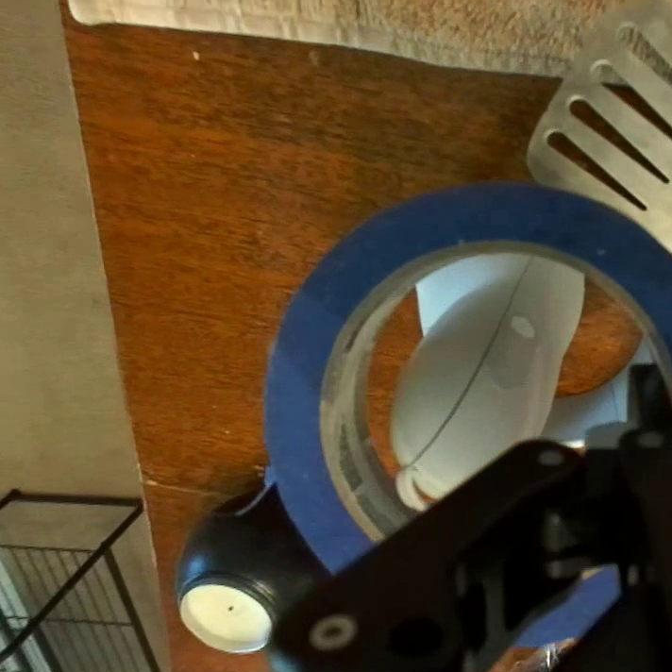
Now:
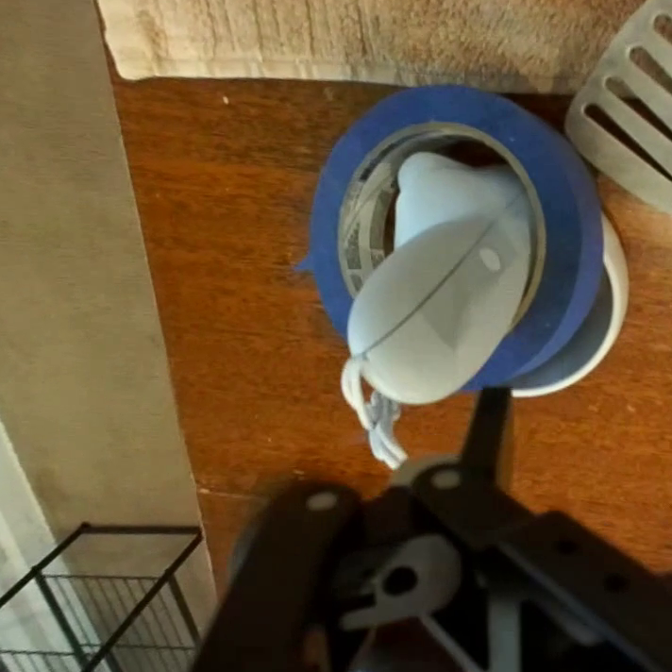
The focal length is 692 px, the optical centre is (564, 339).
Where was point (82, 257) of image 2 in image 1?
[21, 209]
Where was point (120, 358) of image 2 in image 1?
[59, 318]
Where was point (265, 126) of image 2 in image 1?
[240, 90]
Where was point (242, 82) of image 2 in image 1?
[215, 37]
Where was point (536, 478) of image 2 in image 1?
hidden
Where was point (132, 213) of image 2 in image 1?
[78, 166]
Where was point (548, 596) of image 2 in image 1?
on the gripper
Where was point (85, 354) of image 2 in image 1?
[20, 312]
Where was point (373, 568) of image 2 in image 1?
on the gripper
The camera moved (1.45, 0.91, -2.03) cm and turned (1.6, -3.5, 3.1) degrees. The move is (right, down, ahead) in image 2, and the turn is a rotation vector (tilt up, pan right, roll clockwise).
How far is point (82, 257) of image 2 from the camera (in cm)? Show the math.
Same point in image 1: (21, 209)
Lens distortion: small
Without the rotation = (21, 209) rotated by (-1.6, 3.5, -3.1) degrees = (83, 261)
Parallax in y = 261 - 257 = 4 px, too small to triangulate
Depth by eye ≈ 117.1 cm
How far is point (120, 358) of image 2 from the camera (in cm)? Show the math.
Same point in image 1: (59, 318)
Lens distortion: small
Without the rotation = (59, 318) rotated by (-1.6, 3.5, -3.1) degrees = (121, 363)
Parallax in y = 363 - 358 = 5 px, too small to triangulate
Depth by eye ≈ 125.7 cm
